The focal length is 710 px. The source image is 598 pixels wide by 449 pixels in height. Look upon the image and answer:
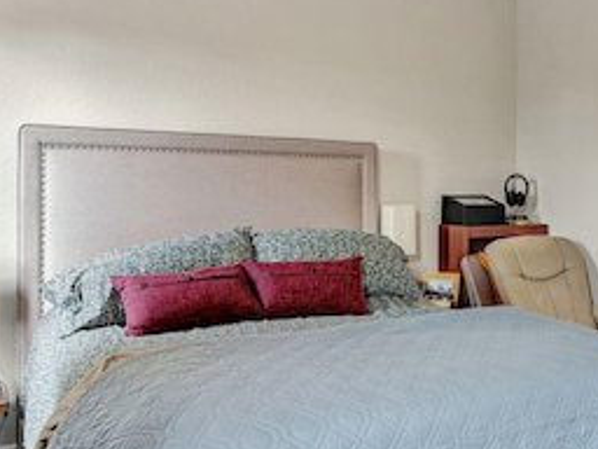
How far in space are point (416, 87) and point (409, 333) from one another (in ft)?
7.23

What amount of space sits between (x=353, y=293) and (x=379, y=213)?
0.99 meters

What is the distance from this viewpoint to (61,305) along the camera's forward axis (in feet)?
10.5

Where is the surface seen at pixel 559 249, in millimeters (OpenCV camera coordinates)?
(1440, 139, 3716)

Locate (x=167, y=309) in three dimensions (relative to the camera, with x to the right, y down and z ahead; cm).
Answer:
(-46, 31, 281)

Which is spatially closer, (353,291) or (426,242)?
(353,291)

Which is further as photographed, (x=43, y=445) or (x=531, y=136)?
(x=531, y=136)

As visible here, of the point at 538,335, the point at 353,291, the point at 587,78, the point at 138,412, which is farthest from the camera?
the point at 587,78

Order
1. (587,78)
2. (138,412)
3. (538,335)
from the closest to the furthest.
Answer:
(138,412)
(538,335)
(587,78)

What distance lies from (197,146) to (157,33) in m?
0.57

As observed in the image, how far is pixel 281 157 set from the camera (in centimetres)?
376

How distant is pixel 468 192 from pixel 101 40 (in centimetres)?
222

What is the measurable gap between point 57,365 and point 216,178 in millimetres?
1242

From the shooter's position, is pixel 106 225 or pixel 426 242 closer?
pixel 106 225

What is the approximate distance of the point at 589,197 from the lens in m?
3.82

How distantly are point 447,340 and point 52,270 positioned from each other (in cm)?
191

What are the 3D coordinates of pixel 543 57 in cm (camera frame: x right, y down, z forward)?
(152, -105, 417)

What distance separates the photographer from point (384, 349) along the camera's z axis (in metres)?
2.10

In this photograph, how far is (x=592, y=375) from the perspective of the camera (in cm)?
195

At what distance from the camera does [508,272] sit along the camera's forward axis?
359 centimetres

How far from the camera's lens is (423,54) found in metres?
4.15

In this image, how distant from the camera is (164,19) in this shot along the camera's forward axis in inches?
141

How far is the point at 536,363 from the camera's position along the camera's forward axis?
1.96 m
